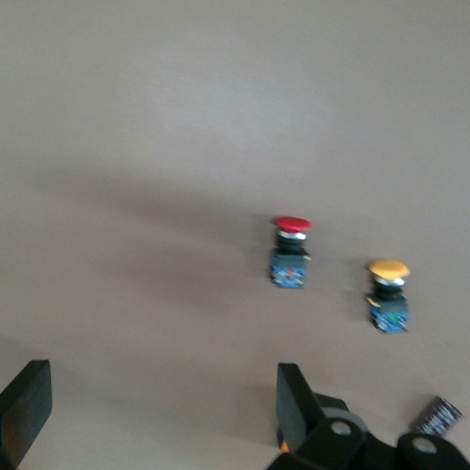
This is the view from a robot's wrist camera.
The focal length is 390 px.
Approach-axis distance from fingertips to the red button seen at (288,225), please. 27.0 centimeters
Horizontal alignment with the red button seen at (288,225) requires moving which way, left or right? Right
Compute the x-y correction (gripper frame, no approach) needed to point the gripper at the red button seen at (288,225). 12.0 centimeters to the right and 3.6 centimeters up
